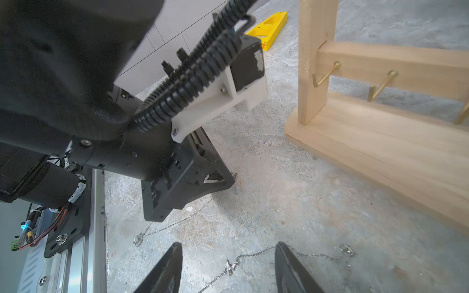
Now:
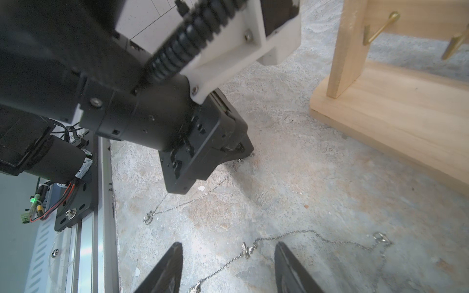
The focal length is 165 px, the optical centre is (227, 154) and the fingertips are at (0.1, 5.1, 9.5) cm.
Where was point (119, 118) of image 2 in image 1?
[106, 154]
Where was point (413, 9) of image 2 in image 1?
[349, 60]
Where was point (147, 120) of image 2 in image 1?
[131, 156]
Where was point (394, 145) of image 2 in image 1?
[353, 165]
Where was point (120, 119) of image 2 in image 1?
[107, 155]
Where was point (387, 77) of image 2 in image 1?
[346, 106]
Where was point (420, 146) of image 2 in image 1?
[374, 166]
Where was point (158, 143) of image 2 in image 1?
[140, 174]
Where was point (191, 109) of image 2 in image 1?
[172, 146]
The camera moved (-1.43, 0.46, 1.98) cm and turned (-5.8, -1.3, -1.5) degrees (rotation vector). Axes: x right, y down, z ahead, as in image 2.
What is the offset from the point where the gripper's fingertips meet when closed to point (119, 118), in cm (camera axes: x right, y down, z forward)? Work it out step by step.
Same point in image 1: (106, 154)
Lens distortion: small, but non-square pixels can throw off triangulation
Estimated depth: about 10.7 cm
Right of the camera = (x - centre x) * depth / focal length = (119 - 227) * 10.7 / 165 = -7.0 cm
Down from the camera = (y - centre y) * depth / focal length = (118 - 154) * 10.7 / 165 = -2.3 cm
Offset = (right, down, depth) - fingertips = (-7.0, -2.3, 10.7) - (0.1, 5.1, 9.5) = (-7.1, -7.4, 1.2) cm
If I closed now, would that point be between the fingertips? no
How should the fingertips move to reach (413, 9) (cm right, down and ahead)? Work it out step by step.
Same point in image 1: (349, 60)
Lens distortion: small
Without the rotation = (349, 60) rotated by (5.8, 1.3, 1.5) degrees = (366, 38)
Parallax in x = 366 - 413 = -47 px
Pixels from centre = 366 - 227 = 139 px
Depth = (focal length * move right - pixels from centre * move ahead) / parallax = (165 * (-1.43) - 139 * 1.98) / (-47) = (-235.95 - 275.22) / (-47) = -511.17 / (-47) = 10.9 cm
Right of the camera: about 12.3 cm
Down from the camera: about -9.0 cm
Offset = (right, down, depth) - fingertips = (12.3, -9.0, 10.9) - (0.1, 5.1, 9.5) = (12.2, -14.1, 1.4) cm
If I closed now, would that point be between the fingertips? no
